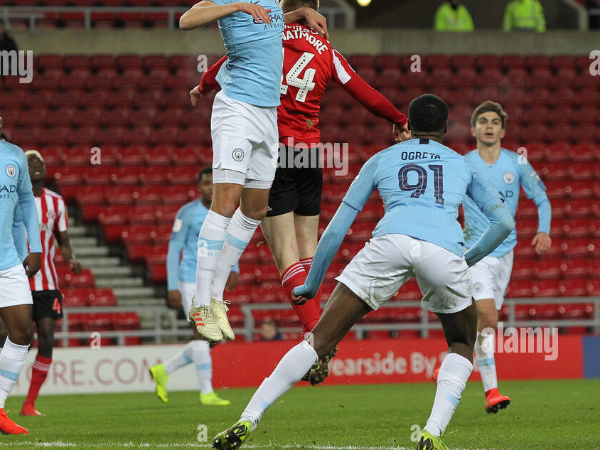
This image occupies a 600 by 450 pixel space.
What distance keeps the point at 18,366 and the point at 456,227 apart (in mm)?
4133

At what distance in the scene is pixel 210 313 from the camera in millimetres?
7818

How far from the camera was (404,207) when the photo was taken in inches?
298

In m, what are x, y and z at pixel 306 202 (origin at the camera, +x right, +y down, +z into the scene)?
(0.04, -0.15, 8.80)

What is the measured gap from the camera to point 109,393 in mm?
16392

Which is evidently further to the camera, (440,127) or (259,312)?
(259,312)

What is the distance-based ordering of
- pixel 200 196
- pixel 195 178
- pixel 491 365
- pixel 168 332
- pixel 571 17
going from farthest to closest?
pixel 571 17
pixel 195 178
pixel 168 332
pixel 200 196
pixel 491 365

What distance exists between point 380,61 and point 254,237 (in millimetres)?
4610

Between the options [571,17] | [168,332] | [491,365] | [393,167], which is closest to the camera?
[393,167]

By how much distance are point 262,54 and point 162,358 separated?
9.41 meters

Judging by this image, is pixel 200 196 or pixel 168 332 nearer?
pixel 200 196

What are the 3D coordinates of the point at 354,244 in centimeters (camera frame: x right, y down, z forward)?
(83, 30, 1998)

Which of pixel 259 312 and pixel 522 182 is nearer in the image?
pixel 522 182

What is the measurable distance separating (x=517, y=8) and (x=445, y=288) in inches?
677

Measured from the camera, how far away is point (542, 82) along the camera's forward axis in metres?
23.0

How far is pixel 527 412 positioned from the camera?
1149 centimetres

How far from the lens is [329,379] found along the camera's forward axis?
1754 centimetres

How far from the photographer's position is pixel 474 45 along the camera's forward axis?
23695 mm

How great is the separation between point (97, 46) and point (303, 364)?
50.6 ft

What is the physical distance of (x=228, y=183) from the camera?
792 centimetres

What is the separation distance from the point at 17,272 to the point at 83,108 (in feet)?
37.3

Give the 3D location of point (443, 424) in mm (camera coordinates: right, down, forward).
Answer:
(838, 1159, 7692)

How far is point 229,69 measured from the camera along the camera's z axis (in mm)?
7919
